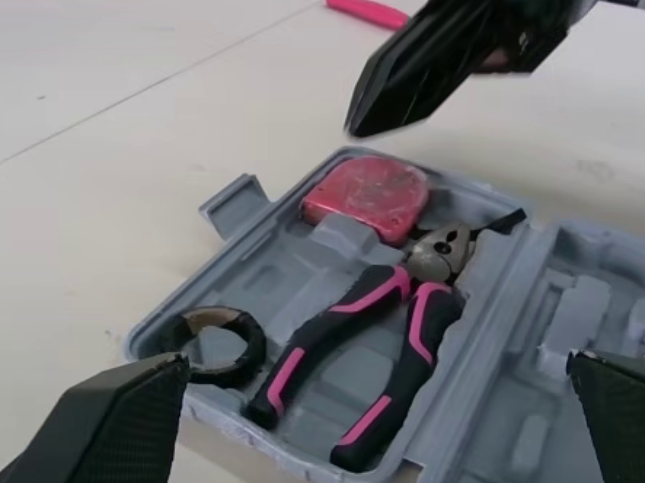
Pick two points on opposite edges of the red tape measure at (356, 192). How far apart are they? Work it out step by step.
Physical span ≈ 5.9 cm
Endpoints: (319, 182), (423, 210)
Apparent span = sqrt((423 - 319)^2 + (210 - 182)^2) = 108 px
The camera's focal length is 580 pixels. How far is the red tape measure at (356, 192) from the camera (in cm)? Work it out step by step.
Distance = focal length * physical span / apparent span = 580 * 5.9 / 108 = 31.7 cm
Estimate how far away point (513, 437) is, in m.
0.215
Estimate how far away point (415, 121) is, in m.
0.227
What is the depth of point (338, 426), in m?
0.221
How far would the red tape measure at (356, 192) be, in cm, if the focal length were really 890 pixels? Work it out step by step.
Distance = focal length * physical span / apparent span = 890 * 5.9 / 108 = 48.6 cm
